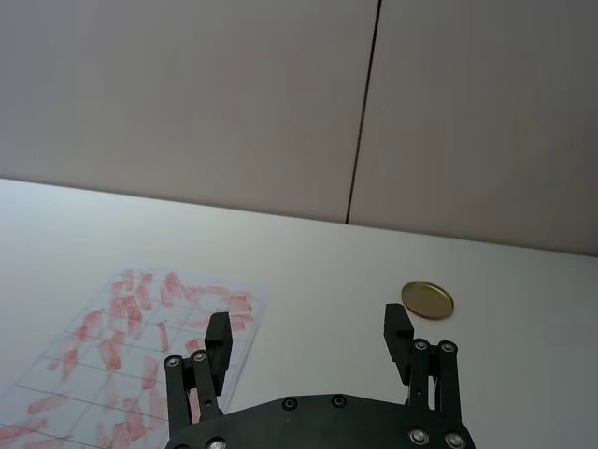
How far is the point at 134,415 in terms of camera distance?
331mm

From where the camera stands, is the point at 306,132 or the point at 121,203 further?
the point at 121,203

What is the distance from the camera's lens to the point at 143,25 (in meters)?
0.48

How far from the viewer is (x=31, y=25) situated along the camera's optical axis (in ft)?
1.66

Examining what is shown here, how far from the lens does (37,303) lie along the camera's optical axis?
0.42 m

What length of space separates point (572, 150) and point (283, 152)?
388 millimetres

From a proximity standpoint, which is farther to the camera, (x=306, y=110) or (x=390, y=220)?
(x=390, y=220)

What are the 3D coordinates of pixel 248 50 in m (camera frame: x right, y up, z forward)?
(-0.067, 0.226, 0.475)

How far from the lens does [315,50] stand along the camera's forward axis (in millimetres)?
462

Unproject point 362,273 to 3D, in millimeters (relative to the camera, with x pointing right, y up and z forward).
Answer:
(83, -66, 492)

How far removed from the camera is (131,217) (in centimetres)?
56.5

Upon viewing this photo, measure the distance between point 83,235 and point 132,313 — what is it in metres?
0.18

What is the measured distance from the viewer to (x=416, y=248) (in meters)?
0.54

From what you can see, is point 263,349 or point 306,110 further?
point 306,110

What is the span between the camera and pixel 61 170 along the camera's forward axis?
24.85 inches

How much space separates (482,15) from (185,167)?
452 mm

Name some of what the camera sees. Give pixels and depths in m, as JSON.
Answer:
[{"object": "white gridded sheet", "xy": [141, 347], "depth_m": 0.385}, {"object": "flat round golden disc", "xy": [427, 297], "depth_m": 0.459}]
